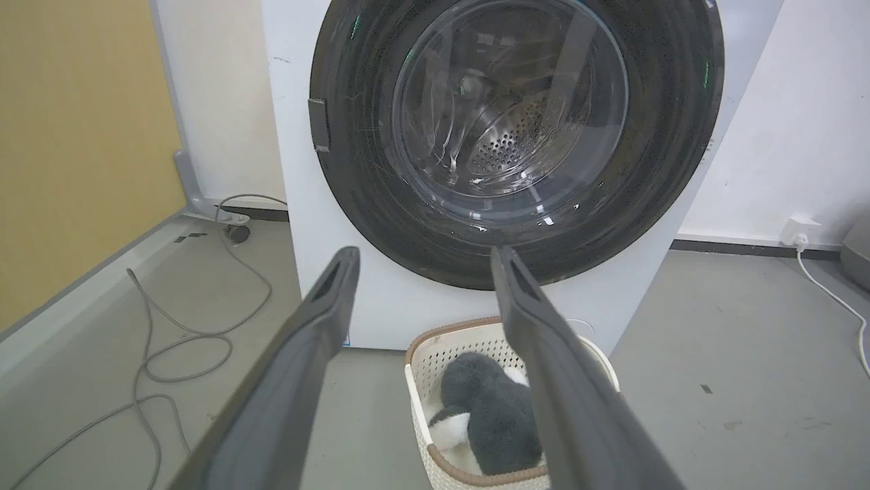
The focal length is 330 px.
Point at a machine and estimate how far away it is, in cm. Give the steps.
Position in the image: (497, 123)
Opposite edges: (284, 176), (703, 176)
Apparent span = 703 − 284 = 419 px
Physical span ≈ 59.6 cm
Distance = focal length × physical span ÷ apparent span = 330 × 59.6 ÷ 419 = 46.9 cm
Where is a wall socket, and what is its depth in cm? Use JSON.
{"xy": [802, 223], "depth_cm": 105.0}
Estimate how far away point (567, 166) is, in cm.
49.4
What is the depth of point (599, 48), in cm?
39.8
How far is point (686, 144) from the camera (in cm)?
39.9
